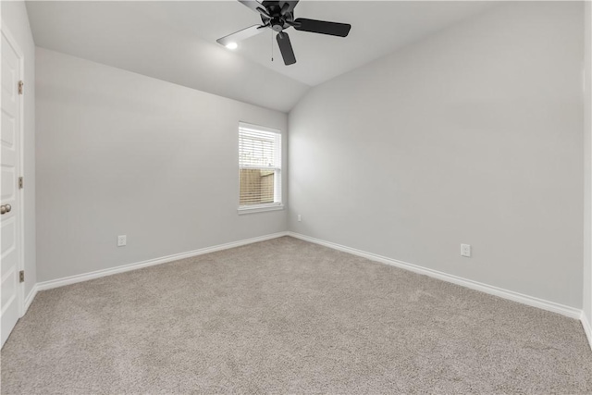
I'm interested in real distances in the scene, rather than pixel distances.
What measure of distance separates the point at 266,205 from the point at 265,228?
39 centimetres

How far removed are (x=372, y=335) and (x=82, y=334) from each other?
202cm

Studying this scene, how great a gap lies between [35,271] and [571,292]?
4.68 metres

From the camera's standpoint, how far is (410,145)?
2871 mm

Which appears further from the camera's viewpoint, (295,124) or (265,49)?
(295,124)

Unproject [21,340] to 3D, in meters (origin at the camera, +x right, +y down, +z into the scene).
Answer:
(-1.80, 0.94, 1.60)

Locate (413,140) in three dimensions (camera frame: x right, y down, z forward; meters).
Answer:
(1.37, -0.67, 2.83)

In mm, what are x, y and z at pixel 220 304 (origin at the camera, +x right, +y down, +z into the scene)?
(-656, 934, 2127)

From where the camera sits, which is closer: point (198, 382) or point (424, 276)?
point (198, 382)

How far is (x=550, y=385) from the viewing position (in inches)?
50.7

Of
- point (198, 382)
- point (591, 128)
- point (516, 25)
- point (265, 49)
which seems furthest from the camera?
point (265, 49)

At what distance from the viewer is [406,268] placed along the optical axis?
2.94m

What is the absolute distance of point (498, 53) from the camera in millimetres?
2240

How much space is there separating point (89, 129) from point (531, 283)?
14.8 feet

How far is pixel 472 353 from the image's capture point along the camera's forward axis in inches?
60.1

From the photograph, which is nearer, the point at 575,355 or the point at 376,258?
the point at 575,355

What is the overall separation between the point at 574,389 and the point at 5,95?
376 centimetres

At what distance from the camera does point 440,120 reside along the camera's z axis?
2611 mm

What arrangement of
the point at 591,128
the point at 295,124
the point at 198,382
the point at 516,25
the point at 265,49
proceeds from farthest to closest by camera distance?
the point at 295,124, the point at 265,49, the point at 516,25, the point at 591,128, the point at 198,382

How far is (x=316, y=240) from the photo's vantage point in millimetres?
4086

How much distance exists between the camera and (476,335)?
1.71 metres

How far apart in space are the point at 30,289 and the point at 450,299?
12.3 feet

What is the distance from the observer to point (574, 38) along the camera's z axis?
6.22 ft
